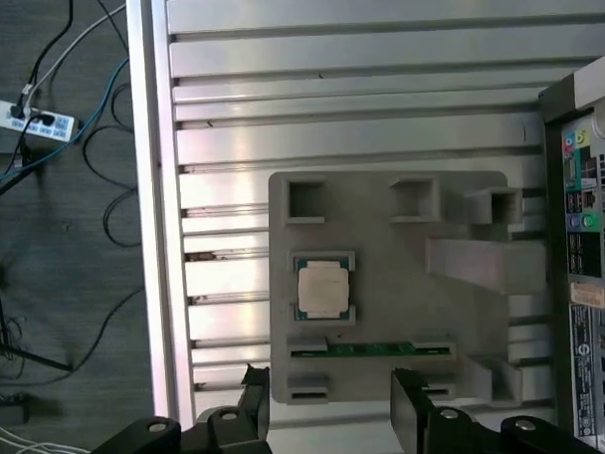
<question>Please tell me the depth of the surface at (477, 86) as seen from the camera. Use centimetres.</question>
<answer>36.3 centimetres.</answer>
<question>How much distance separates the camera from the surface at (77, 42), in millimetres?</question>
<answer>1177 millimetres.</answer>
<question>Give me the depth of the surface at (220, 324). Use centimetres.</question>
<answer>35.8 centimetres.</answer>
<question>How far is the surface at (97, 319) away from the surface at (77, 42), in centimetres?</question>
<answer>82.8 centimetres.</answer>
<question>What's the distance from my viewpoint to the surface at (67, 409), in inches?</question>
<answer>46.6 inches.</answer>
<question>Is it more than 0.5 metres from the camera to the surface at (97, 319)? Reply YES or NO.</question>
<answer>YES.</answer>
